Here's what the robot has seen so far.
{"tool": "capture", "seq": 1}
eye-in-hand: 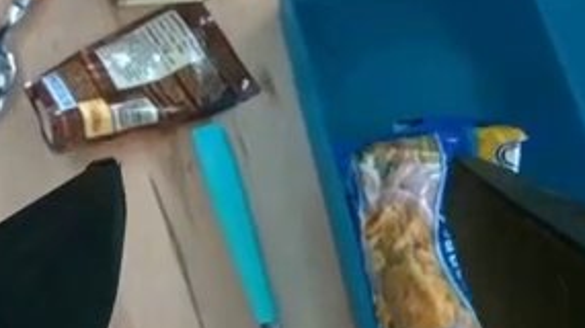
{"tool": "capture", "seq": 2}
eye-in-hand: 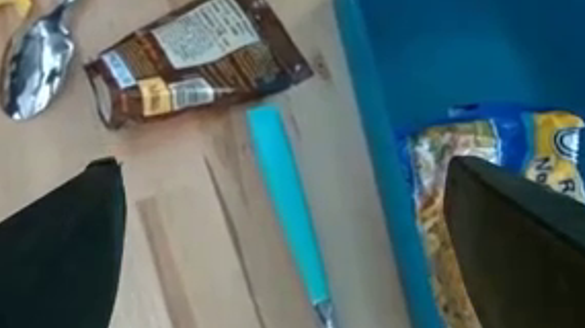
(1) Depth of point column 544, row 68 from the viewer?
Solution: 418 millimeters
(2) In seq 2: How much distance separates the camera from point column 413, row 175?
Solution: 368 millimeters
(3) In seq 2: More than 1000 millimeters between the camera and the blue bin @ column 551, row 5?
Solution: no
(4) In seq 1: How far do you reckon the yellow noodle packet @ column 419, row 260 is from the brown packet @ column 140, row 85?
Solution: 177 millimeters
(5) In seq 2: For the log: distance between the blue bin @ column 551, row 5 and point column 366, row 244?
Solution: 197 millimeters
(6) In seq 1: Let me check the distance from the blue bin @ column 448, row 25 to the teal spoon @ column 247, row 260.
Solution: 195 millimeters
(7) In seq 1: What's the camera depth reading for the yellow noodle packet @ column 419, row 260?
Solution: 348 millimeters
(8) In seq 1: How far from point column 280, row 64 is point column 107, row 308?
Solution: 320 millimeters
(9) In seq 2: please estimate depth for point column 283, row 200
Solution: 372 millimeters
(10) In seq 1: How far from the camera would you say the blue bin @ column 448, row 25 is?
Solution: 425 millimeters
